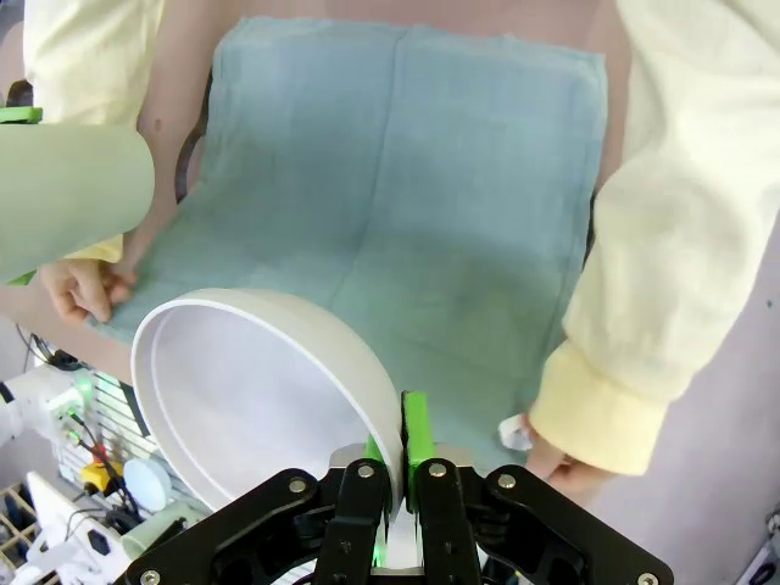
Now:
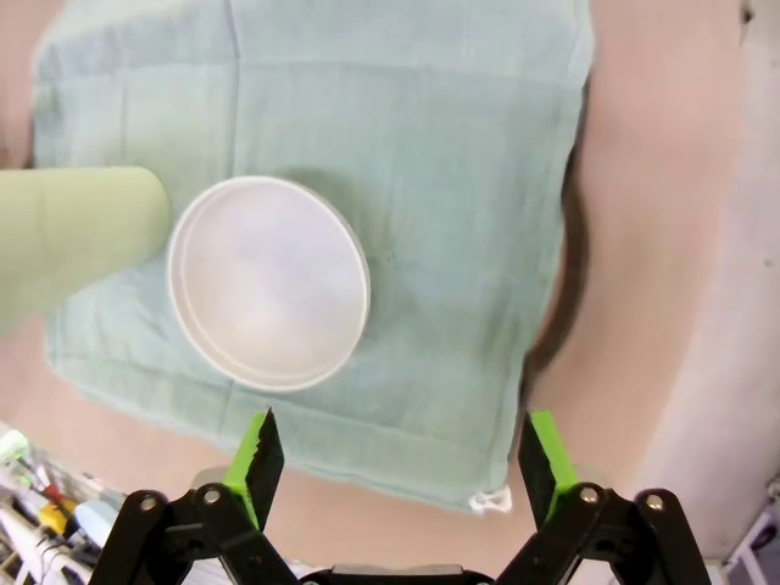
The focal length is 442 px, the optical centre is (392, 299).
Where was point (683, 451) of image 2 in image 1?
[684, 483]
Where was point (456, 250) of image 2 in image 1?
[515, 223]
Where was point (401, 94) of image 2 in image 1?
[488, 127]
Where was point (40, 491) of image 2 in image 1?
[89, 447]
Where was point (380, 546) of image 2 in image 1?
hidden
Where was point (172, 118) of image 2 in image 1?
[332, 123]
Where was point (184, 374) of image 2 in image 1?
[309, 303]
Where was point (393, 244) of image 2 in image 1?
[476, 217]
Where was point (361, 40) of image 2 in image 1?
[467, 92]
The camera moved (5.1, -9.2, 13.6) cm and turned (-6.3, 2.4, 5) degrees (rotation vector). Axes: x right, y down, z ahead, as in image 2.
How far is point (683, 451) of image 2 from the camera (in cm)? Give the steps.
In image 1: (684, 483)
Lens distortion: too large to triangulate
Depth ≈ 123.6 cm
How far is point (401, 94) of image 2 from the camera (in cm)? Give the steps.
In image 1: (488, 127)
Lens distortion: too large to triangulate
Depth ≈ 21.9 cm
